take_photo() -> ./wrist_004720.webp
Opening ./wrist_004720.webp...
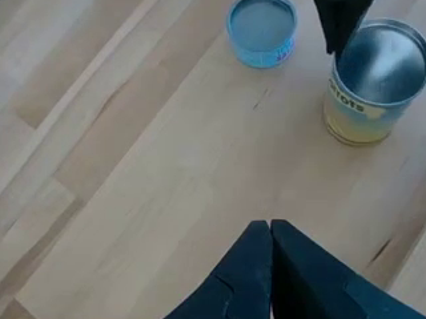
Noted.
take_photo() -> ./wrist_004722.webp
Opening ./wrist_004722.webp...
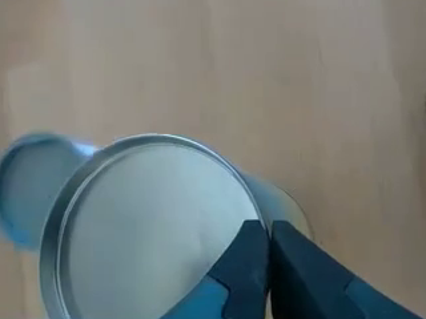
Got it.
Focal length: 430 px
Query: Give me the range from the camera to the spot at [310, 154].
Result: Around 9.1 inches
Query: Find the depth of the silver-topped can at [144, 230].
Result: Around 4.9 inches
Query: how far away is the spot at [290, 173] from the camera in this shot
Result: Around 9.2 inches
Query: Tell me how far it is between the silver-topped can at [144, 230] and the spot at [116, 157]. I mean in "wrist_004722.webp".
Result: Around 0.9 inches
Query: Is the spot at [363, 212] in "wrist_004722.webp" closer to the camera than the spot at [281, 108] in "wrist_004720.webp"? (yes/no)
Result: Yes
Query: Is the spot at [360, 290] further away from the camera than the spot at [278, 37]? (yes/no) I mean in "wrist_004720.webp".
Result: No
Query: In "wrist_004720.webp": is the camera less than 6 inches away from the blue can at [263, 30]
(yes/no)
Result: No
